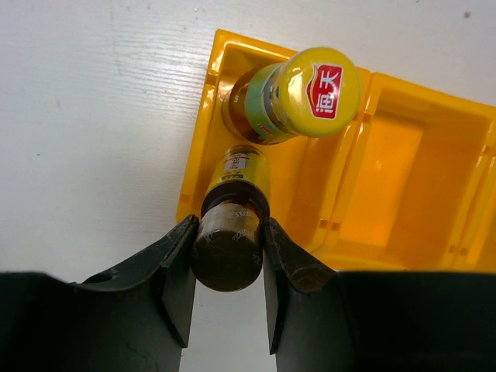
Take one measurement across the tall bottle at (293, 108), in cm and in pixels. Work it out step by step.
True span ≈ 2.7 cm
Edges: (286, 62), (297, 135)
Span in the image = √((297 - 286)² + (135 - 62)²) = 74 px
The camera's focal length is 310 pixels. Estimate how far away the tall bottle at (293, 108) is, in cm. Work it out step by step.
Distance from the camera = focal length × true span / span in the image = 310 × 2.7 / 74 = 11.3 cm
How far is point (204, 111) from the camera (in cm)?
21.9
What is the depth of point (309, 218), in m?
0.264
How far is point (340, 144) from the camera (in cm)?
23.7
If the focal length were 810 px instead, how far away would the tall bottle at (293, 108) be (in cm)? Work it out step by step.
Distance from the camera = focal length × true span / span in the image = 810 × 2.7 / 74 = 29.6 cm
